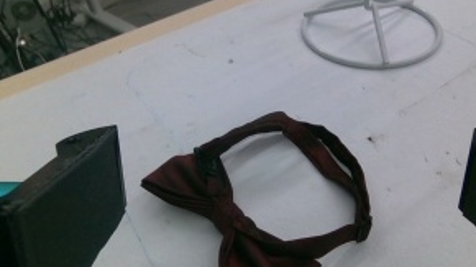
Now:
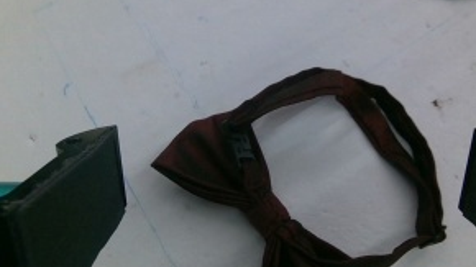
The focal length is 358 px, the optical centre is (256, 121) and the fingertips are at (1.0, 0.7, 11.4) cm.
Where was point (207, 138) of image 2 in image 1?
[185, 166]
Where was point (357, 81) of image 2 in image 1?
[301, 123]
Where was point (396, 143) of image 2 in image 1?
[337, 167]
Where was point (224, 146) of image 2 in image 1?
[196, 170]
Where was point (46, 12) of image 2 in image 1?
[79, 99]
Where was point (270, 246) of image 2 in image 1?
[226, 236]
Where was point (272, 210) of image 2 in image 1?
[229, 209]
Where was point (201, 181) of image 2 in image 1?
[175, 190]
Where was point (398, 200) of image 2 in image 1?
[339, 208]
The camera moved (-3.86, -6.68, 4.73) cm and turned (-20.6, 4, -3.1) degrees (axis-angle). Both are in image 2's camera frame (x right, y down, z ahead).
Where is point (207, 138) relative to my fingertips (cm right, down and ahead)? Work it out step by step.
In image 1: (185, 166)
Lens distortion: small
Corrected for the turn = (185, 166) rotated by (20.6, -4, 3.1) degrees = (158, 30)
Disparity in y = 30 − 138 = -108 px
Pixels from centre = 30 − 121 = -91 px
Depth = (focal length × move down − pixels from centre × move ahead) / disparity = (358 × (-6.68) − (-91) × 4.73) / (-108) = (-2391.44 − (-430.43)) / (-108) = -1961.01 / (-108) = 18.2 cm
Right of the camera = (x − centre x) × depth / focal length = (207 − 256) × 18.2 / 358 = -2.5 cm
Down from the camera = (y − centre y) × depth / focal length = (138 − 121) × 18.2 / 358 = 0.9 cm
From the fingertips = (right, down, depth) − fingertips = (-2.5, 0.9, 18.2) − (1.0, 0.7, 11.4) = (-3.5, 0.2, 6.8) cm
Between the fingers? no
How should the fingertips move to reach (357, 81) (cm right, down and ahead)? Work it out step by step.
In image 1: (301, 123)
Lens distortion: small
Corrected for the turn = (301, 123) rotated by (20.6, -4, 3.1) degrees = (281, -9)
Disparity in y = -9 − 81 = -90 px
Pixels from centre = -9 − 121 = -130 px
Depth = (focal length × move down − pixels from centre × move ahead) / disparity = (358 × (-6.68) − (-130) × 4.73) / (-90) = (-2391.44 − (-614.9)) / (-90) = -1776.54 / (-90) = 19.7 cm
Right of the camera = (x − centre x) × depth / focal length = (357 − 256) × 19.7 / 358 = 5.6 cm
Down from the camera = (y − centre y) × depth / focal length = (81 − 121) × 19.7 / 358 = -2.2 cm
From the fingertips = (right, down, depth) − fingertips = (5.6, -2.2, 19.7) − (1.0, 0.7, 11.4) = (4.6, -2.9, 8.3) cm
Between the fingers? no
